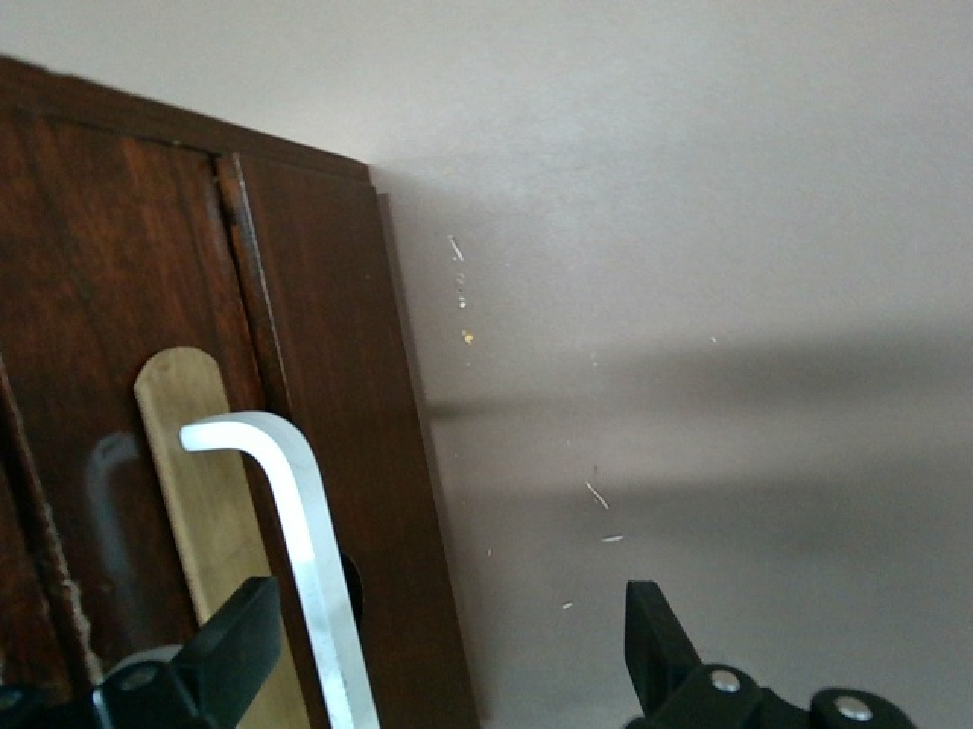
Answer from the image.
Q: Could you work out the full three-part move from my fingertips to the white handle near [265, 436]?
A: 5cm left, 5cm up and 1cm back, relative to the hand.
